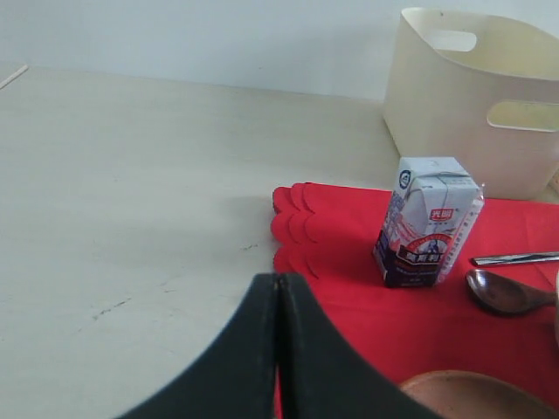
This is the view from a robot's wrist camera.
How far is pixel column 445, row 26 from me, looking through this camera? Roughly is fine. Answer in a sentence.
Answer:
Measured from the camera, pixel column 445, row 26 is 0.59 metres away.
How far is pixel column 52, row 306 from me, looking through this camera? Roughly is fine. Answer in a sentence.
Answer:
Measured from the camera, pixel column 52, row 306 is 0.32 metres away.
How far is pixel column 413, row 406 from me, looking through this camera? Roughly is fine. Answer in a sentence.
Answer:
Measured from the camera, pixel column 413, row 406 is 0.06 metres away.
How far is pixel column 111, row 154 from me, looking through this camera? Roughly is fine. Answer in a sentence.
Answer:
Measured from the camera, pixel column 111, row 154 is 0.49 metres away.
